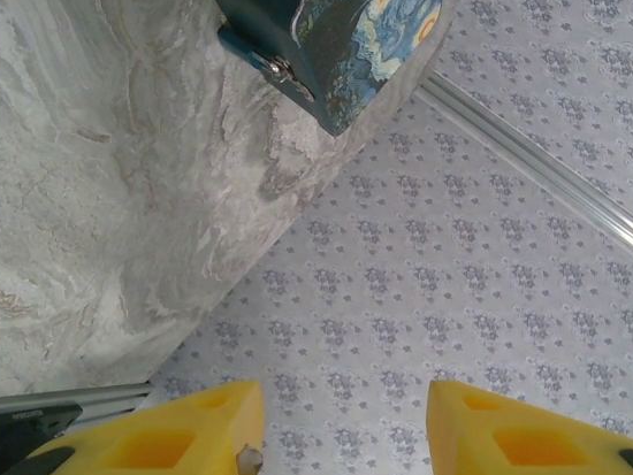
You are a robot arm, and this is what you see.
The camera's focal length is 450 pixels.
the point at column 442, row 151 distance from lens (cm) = 85
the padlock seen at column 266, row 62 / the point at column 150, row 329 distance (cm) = 38
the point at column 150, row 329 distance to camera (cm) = 54
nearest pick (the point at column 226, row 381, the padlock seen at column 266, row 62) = padlock seen at column 266, row 62
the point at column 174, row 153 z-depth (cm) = 33
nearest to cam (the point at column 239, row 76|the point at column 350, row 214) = point at column 239, row 76
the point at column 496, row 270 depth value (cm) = 78
